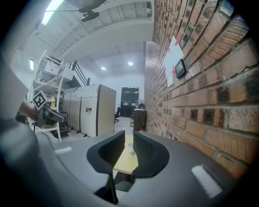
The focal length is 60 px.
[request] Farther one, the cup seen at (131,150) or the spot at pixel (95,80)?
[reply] Comparing the spot at pixel (95,80) and the cup seen at (131,150), the more distant object is the spot at pixel (95,80).
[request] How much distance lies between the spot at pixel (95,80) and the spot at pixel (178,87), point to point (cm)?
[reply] Measured in 3D, the distance from the spot at pixel (95,80) to the spot at pixel (178,87) is 670.1 cm.
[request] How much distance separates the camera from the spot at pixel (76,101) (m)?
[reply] The camera is separated from the spot at pixel (76,101) by 2.027 m.
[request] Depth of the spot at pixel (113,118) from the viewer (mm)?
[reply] The distance between the lens and the spot at pixel (113,118) is 2430 mm.
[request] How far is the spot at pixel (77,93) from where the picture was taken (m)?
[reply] The z-distance from the camera to the spot at pixel (77,93) is 2.051 m.
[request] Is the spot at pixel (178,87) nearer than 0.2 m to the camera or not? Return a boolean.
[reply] false
